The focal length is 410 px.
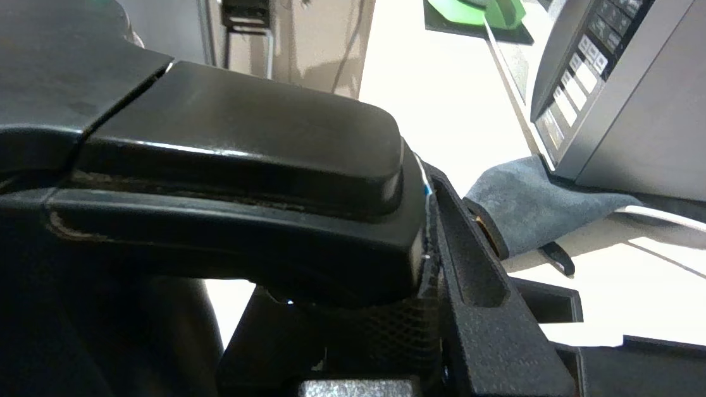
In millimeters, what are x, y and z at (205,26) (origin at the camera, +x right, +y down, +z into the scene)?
(-515, -601, 1394)

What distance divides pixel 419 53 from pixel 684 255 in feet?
1.54

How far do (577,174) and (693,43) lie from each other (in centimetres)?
14.8

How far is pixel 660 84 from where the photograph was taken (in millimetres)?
369

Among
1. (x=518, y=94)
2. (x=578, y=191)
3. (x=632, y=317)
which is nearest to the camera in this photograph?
(x=632, y=317)

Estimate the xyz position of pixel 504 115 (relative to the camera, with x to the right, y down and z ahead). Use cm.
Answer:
(21.7, -11.9, 58.7)

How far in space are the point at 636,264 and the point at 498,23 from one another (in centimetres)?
48.9

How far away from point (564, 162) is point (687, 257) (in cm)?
14.5

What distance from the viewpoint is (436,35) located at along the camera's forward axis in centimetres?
74.4

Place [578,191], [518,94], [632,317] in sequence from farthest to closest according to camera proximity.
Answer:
[518,94] > [578,191] > [632,317]

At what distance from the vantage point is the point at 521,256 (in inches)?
15.00

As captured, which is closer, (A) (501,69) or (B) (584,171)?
(B) (584,171)

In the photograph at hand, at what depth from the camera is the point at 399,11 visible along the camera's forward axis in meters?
0.81

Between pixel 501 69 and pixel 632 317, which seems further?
pixel 501 69

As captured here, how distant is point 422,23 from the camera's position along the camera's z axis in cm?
77.4

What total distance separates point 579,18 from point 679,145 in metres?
0.16

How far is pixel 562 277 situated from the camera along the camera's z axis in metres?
0.37

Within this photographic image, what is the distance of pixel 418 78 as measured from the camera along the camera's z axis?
64.1 centimetres

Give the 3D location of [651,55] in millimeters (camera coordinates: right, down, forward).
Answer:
(257, -124, 352)

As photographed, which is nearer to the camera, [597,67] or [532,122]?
[597,67]

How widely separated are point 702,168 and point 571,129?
5.45 inches

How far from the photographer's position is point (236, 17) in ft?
3.51

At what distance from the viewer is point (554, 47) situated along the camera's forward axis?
44.8 cm
